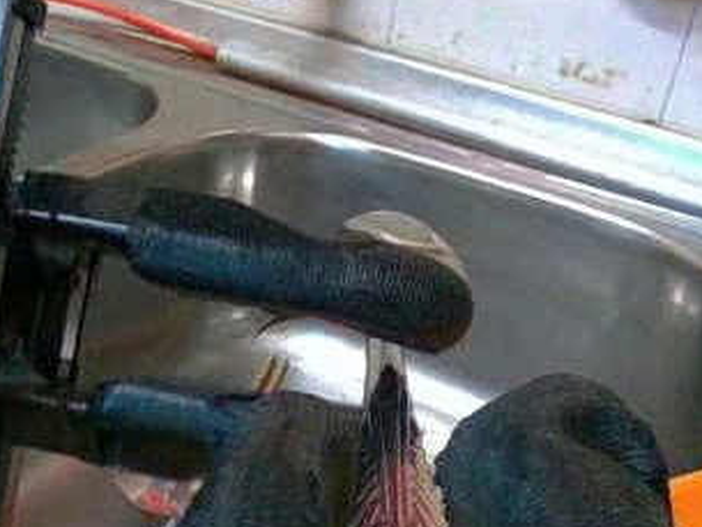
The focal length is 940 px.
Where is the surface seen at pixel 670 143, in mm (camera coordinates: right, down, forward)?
(182, -67, 541)

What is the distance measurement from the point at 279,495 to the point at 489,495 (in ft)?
0.06

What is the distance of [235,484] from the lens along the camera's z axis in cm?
7.5

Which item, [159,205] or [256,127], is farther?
[256,127]

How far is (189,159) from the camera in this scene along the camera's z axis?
546 mm

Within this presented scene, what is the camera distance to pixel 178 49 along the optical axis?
68.5 centimetres

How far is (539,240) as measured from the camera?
1.686ft

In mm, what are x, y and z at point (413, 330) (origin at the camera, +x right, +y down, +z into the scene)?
(10, 12, 160)

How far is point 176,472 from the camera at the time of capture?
0.572 feet

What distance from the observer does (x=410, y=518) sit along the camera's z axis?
0.10 metres

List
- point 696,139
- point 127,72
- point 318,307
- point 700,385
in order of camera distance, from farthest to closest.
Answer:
point 127,72
point 696,139
point 700,385
point 318,307

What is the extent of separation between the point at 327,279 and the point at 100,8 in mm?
604

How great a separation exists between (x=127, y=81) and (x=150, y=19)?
0.256 ft

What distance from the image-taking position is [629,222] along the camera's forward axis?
49.2 cm

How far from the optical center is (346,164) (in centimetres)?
56.1

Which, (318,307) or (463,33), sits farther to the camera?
(463,33)

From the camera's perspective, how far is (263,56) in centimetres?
65.1

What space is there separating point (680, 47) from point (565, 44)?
6.7 cm

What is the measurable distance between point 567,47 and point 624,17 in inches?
1.48

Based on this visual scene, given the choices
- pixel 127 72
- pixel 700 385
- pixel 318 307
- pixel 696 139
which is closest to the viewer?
pixel 318 307

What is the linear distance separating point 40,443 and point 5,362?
0.054 ft

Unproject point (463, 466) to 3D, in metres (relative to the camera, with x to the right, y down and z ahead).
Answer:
(0.011, 0.019, 0.087)

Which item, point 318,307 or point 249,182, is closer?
point 318,307
